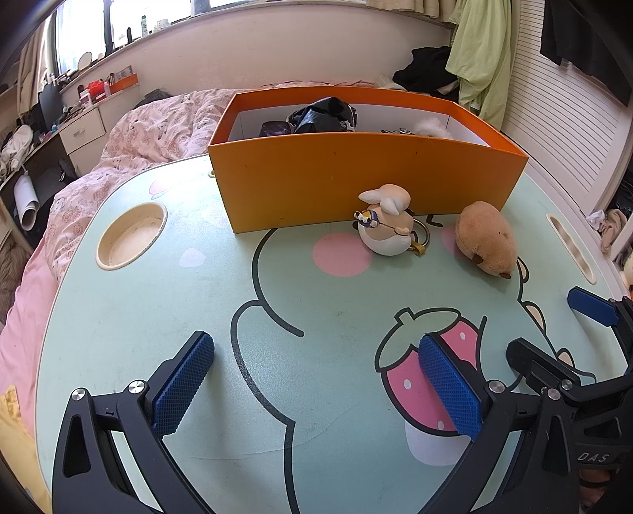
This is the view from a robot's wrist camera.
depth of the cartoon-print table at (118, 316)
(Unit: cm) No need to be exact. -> 12 cm
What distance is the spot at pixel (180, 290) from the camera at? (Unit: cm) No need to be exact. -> 13 cm
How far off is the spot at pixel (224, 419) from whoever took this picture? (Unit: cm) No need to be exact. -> 9 cm
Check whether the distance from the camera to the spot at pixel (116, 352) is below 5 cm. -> no
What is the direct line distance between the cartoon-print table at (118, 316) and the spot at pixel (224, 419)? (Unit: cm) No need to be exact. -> 10 cm
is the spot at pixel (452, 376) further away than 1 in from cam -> yes
